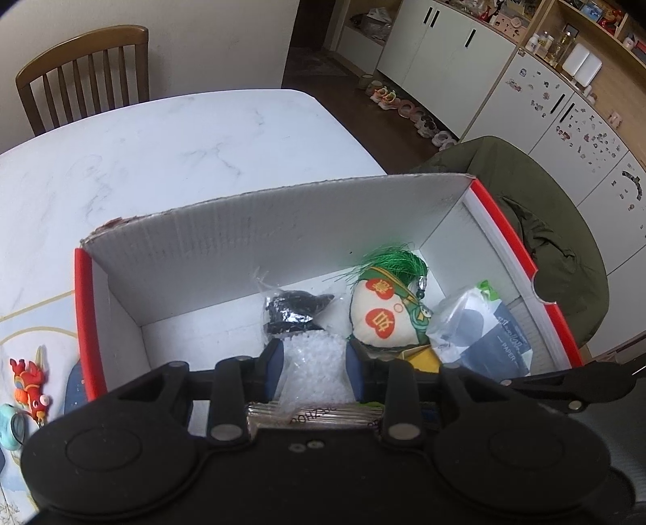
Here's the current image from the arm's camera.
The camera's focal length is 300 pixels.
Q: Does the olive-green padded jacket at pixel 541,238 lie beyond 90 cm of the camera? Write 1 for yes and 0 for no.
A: 0
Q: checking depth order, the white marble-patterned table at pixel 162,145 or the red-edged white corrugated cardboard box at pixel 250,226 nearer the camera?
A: The red-edged white corrugated cardboard box.
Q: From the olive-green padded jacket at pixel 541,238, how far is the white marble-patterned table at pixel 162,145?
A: 68.4 cm.
